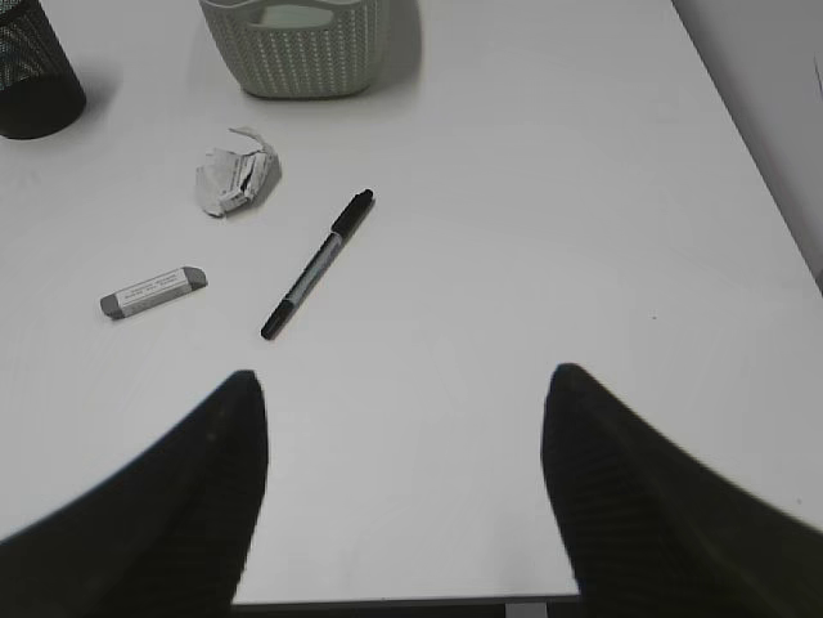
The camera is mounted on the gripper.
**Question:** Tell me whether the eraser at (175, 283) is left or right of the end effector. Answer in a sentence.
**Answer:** From the hand's current position, the eraser at (175, 283) is to the left.

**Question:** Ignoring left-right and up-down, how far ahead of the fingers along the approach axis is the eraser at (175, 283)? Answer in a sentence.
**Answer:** The approach-axis offset between the TCP and the eraser at (175, 283) is 278 mm.

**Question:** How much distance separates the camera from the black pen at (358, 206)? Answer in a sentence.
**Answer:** From where the picture was taken, the black pen at (358, 206) is about 450 mm away.

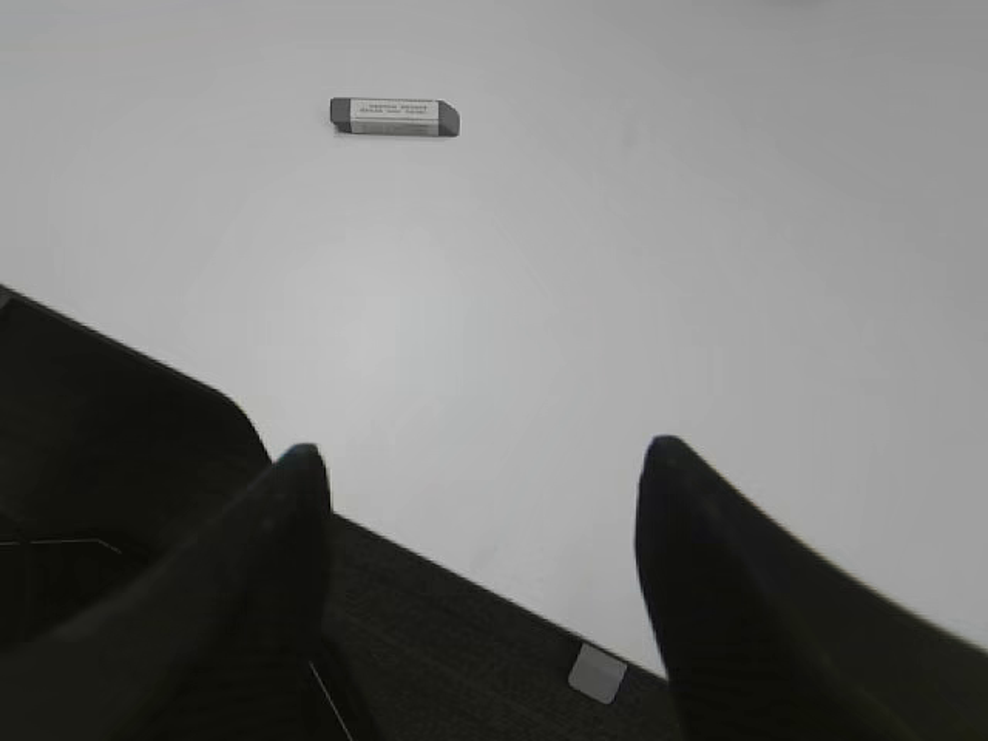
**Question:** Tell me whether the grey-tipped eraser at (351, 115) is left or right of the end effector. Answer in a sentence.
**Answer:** From the hand's current position, the grey-tipped eraser at (351, 115) is to the left.

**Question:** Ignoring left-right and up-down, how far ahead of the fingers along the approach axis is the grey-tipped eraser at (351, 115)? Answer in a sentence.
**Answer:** The approach-axis offset between the TCP and the grey-tipped eraser at (351, 115) is 291 mm.

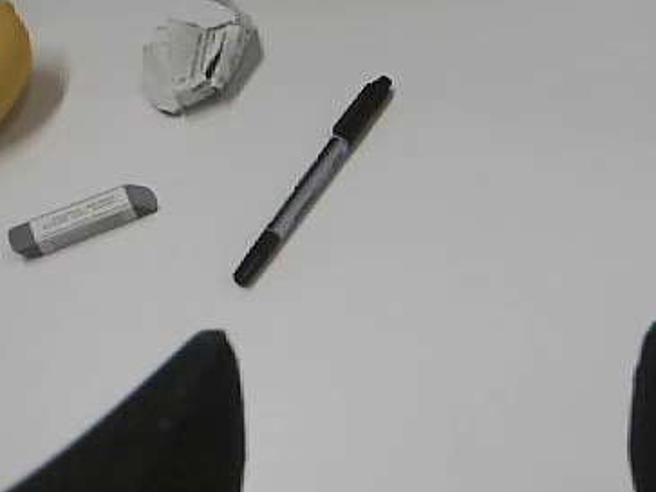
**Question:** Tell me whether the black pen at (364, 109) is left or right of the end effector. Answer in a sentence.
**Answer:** From the hand's current position, the black pen at (364, 109) is to the left.

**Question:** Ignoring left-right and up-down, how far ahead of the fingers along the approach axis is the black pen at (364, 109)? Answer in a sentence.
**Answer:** The approach-axis offset between the TCP and the black pen at (364, 109) is 330 mm.

